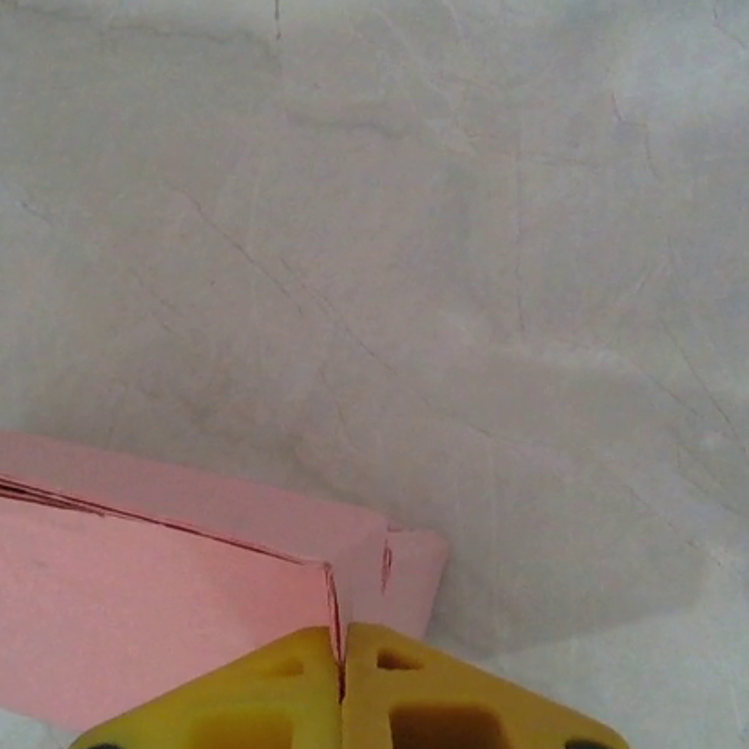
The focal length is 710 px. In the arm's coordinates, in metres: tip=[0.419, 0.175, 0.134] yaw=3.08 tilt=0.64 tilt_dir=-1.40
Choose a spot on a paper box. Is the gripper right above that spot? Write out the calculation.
Paper box: pixel (33, 582)
Where the gripper would land: (409, 585)
Error right in the image ≈ -0.055 m
Error up in the image ≈ 0.010 m
Image right, in the arm's axes = (cos(yaw), sin(yaw)) = (cos(3.08), sin(3.08)) = (-0.998, 0.062)
Image up, in the arm's axes = (-sin(yaw), cos(yaw)) = (-0.062, -0.998)
Move = error right · image right + error up · image up = -0.055 · (-0.998, 0.062) + 0.010 · (-0.062, -0.998) = (0.054, -0.013) m
New position = tip + move = (0.419, 0.175) + (0.054, -0.013) = (0.473, 0.162) m
Length of the move = √(0.054² + (-0.013)²) = 0.056 m
Lined up (within 0.02 m)? 0.056 ≥ 0.02, so no
